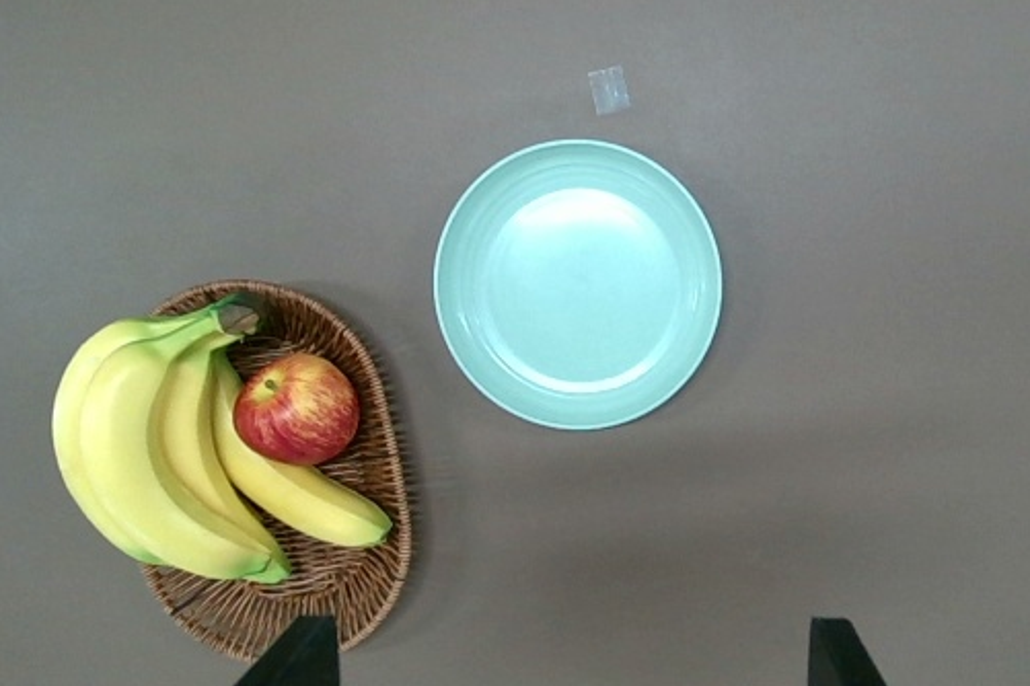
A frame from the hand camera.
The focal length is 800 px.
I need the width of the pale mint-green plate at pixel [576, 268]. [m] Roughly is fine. roughly 0.20 m
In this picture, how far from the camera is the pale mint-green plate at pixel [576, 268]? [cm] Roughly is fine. roughly 56 cm
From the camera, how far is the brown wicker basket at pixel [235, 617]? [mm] roughly 586 mm
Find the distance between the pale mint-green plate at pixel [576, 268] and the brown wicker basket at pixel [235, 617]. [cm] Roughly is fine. roughly 36 cm
